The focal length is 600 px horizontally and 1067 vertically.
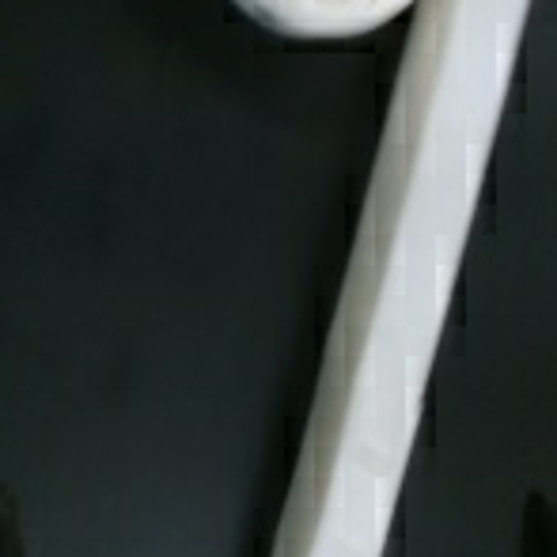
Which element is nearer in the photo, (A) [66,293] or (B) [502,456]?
(A) [66,293]

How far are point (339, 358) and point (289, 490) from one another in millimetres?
35

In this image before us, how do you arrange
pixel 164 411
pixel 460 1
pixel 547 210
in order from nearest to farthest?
pixel 460 1 → pixel 164 411 → pixel 547 210

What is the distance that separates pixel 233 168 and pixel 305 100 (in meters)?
0.028

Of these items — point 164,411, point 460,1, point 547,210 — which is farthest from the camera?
point 547,210

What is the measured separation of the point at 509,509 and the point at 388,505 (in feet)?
0.233

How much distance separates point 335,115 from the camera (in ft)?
0.685

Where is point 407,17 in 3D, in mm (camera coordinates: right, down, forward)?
(45, -51, 210)

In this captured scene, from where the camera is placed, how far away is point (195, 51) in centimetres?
19.7

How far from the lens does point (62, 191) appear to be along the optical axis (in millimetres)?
193

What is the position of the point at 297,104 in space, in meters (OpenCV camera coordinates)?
(0.007, -0.034, 0.206)

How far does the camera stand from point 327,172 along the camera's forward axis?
0.210 meters

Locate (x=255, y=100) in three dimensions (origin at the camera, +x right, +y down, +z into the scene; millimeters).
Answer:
(-8, -34, 203)

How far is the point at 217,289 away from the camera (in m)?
0.207

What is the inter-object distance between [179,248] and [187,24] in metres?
0.043

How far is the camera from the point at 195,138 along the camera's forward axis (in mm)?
200

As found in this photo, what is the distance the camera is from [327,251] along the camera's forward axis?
0.213 m

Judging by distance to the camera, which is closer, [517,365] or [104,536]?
[104,536]

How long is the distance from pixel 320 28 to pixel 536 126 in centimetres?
9.6

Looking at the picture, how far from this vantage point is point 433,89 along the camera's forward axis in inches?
7.25

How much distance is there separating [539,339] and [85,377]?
6.57 inches

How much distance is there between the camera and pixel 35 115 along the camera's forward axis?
0.188m

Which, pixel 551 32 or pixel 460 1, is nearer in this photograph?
pixel 460 1
